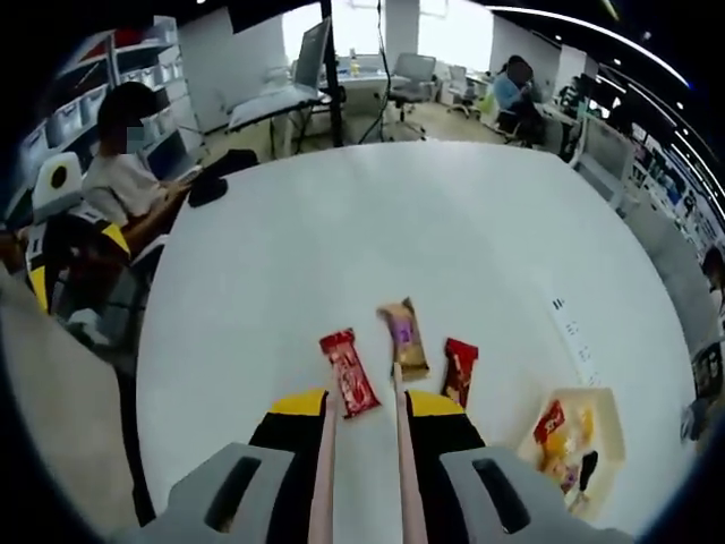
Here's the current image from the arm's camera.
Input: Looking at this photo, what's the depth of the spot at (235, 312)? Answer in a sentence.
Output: The z-distance from the camera to the spot at (235, 312) is 257 millimetres.
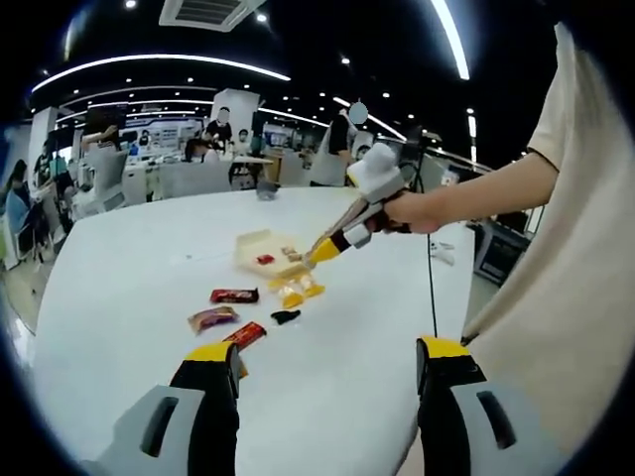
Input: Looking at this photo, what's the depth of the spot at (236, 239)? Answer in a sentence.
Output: The z-distance from the camera to the spot at (236, 239) is 517 millimetres.
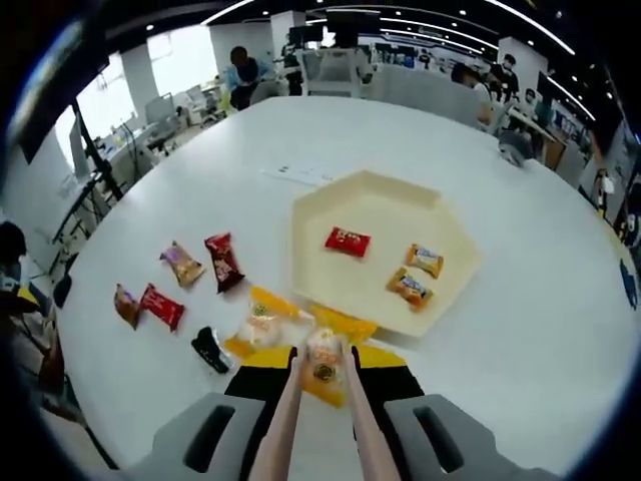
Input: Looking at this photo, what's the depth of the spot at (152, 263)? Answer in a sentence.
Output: The z-distance from the camera to the spot at (152, 263) is 242 millimetres.
